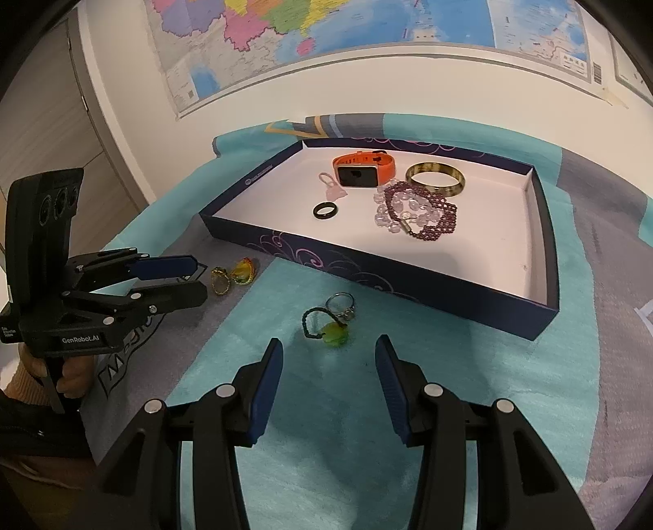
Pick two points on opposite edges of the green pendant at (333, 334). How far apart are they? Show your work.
Real size ≈ 1.6 cm
Opposite edges: (320, 330), (347, 338)
Size in pixels = √((347 − 320)² + (338 − 330)²) = 28 px
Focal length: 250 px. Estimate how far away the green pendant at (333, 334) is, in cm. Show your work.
Distance from the camera = focal length × real size / size in pixels = 250 × 1.6 / 28 = 14.3 cm
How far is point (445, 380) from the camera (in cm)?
11.0
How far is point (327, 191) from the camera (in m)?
0.248
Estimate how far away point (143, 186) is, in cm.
103.0
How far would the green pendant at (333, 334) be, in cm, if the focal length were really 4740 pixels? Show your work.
Distance from the camera = focal length × real size / size in pixels = 4740 × 1.6 / 28 = 270.9 cm
